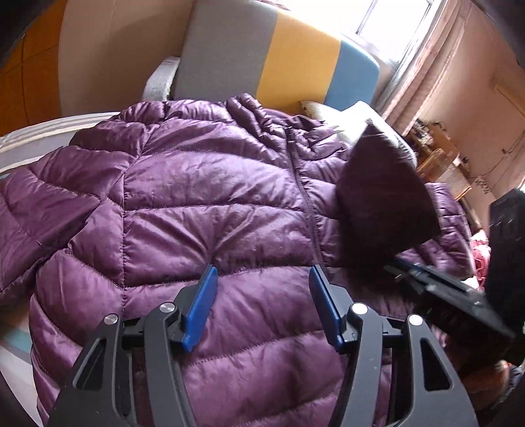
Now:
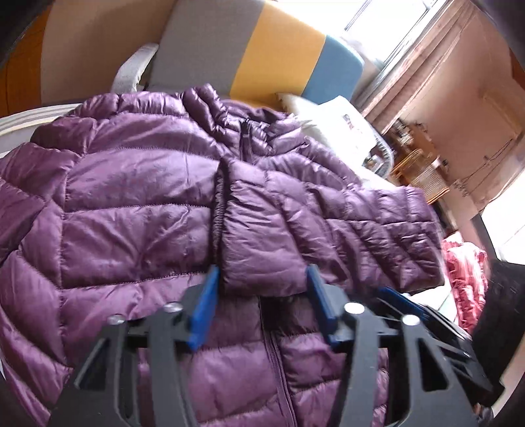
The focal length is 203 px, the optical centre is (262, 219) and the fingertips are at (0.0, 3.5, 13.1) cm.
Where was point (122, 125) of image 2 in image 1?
[175, 129]
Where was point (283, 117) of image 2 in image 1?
[319, 123]
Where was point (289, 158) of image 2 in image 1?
[331, 162]
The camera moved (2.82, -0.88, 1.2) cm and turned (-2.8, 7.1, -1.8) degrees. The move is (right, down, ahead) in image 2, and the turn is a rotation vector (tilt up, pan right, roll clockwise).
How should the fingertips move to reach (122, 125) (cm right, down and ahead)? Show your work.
In image 1: (175, 129)
Lens distortion: too large to triangulate
Depth ≈ 13.6 cm
Right of the camera ≈ -12.6 cm
Down from the camera ≈ -8.5 cm
Offset = (right, down, depth) − fingertips = (-12.6, -8.5, 13.6) − (0.0, 3.5, 13.1) = (-12.6, -12.0, 0.5) cm
Would closing now pinch that exact spot? no
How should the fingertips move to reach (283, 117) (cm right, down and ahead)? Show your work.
In image 1: (319, 123)
Lens distortion: too large to triangulate
Depth ≈ 28.0 cm
Right of the camera ≈ 3.3 cm
Down from the camera ≈ -15.6 cm
Offset = (right, down, depth) − fingertips = (3.3, -15.6, 28.0) − (0.0, 3.5, 13.1) = (3.3, -19.1, 14.9) cm
Would closing now pinch that exact spot? no
